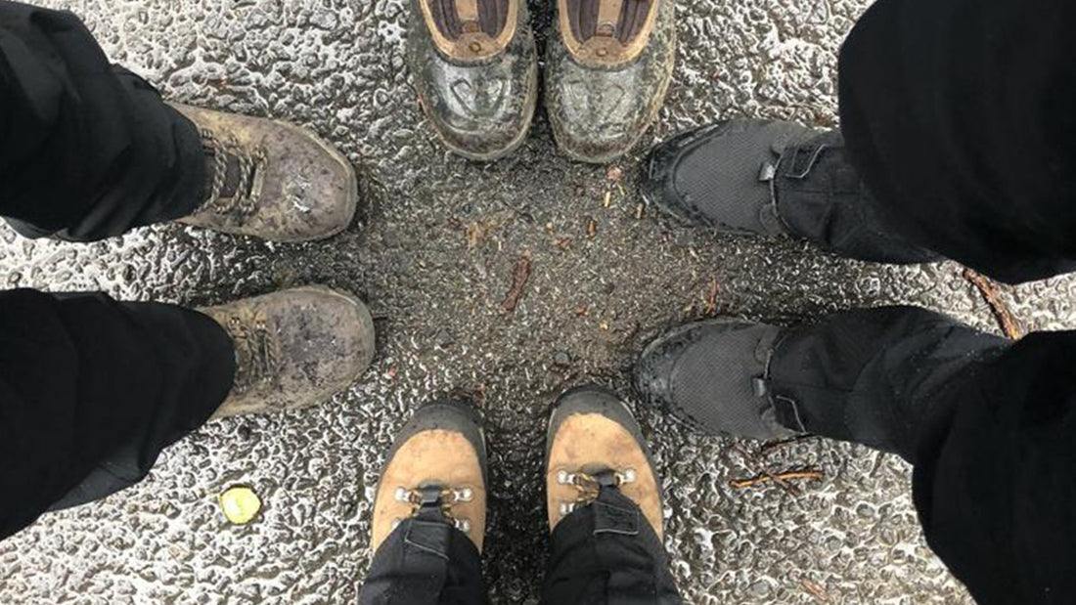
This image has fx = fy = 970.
1. How far off is the muddy brown hiking boot seen at column 270, row 180 from whoever took this picture?
(A) 88.6 centimeters (B) 147.2 centimeters
(A)
2. How far off is the small twig on ground seen at column 777, row 478 from whoever took this picture?
(A) 59.0 centimeters (B) 36.5 centimeters (C) 154.3 centimeters (D) 95.4 centimeters
(D)
3. How far off is pixel column 391, row 273 from whoever took this picture?
(A) 164.8 centimeters (B) 93.6 centimeters (C) 290.2 centimeters
(B)
4. How far off is pixel column 746, row 55 from whoever took this picture?
(A) 33.1 centimeters (B) 160.1 centimeters (C) 55.9 centimeters (D) 94.6 centimeters
(D)
